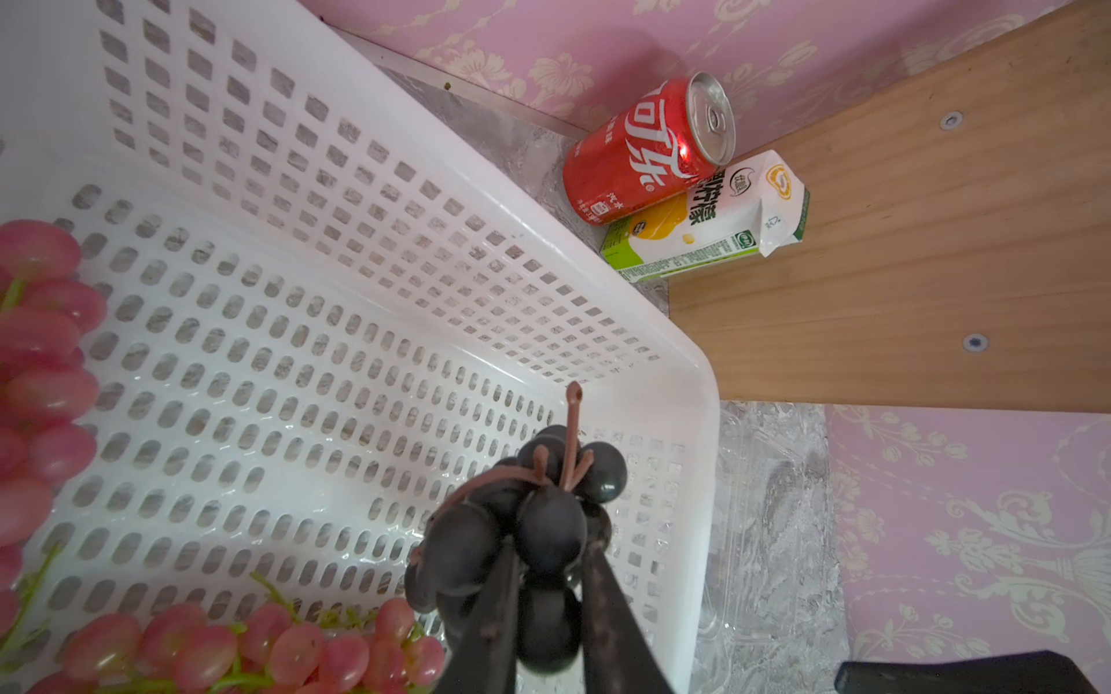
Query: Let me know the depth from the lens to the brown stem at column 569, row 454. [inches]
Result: ~4.6 in.
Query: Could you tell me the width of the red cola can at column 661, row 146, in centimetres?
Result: ~6.0 cm.
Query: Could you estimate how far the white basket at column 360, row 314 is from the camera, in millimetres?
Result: ~211 mm.
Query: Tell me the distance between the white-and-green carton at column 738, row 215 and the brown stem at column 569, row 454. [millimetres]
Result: ~205 mm.
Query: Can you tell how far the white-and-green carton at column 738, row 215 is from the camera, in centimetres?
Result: ~24.9 cm.
